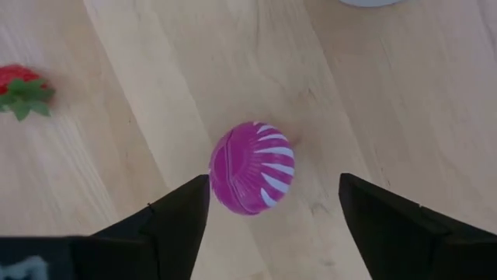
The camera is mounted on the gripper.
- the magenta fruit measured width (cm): 5.3
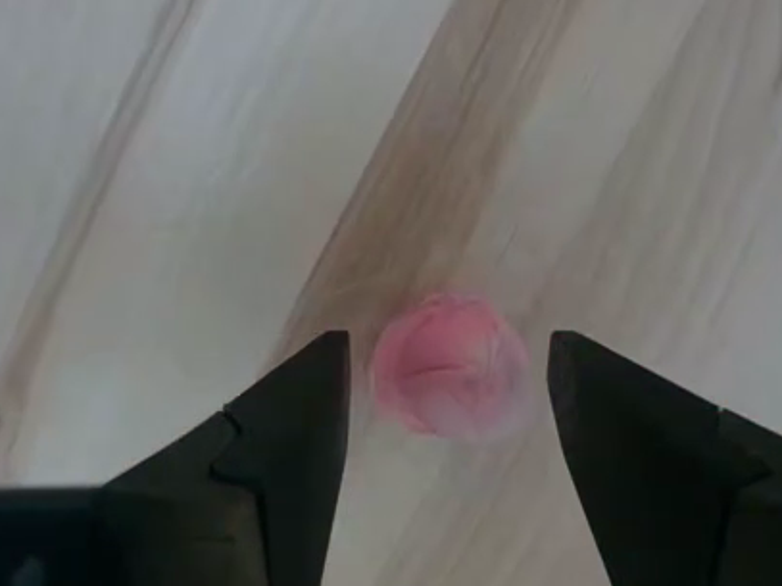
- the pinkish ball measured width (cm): 3.3
